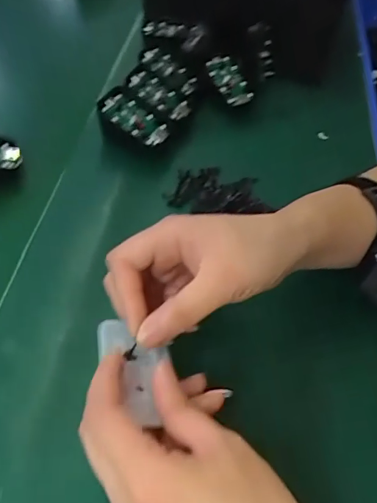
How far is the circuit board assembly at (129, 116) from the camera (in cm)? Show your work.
Endpoints: (101, 97), (159, 145)
True size ≈ 7.2 cm
Apparent size = √((159 - 101)² + (145 - 97)²) = 75 px
Focal length ≈ 440 px
Depth = focal length · true size / apparent size = 440 · 7.2 / 75 = 42.2 cm
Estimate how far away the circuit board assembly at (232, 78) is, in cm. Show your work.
Endpoints: (215, 56), (242, 105)
True size ≈ 6.1 cm
Apparent size = √((242 - 215)² + (105 - 56)²) = 56 px
Depth = focal length · true size / apparent size = 440 · 6.1 / 56 = 47.9 cm
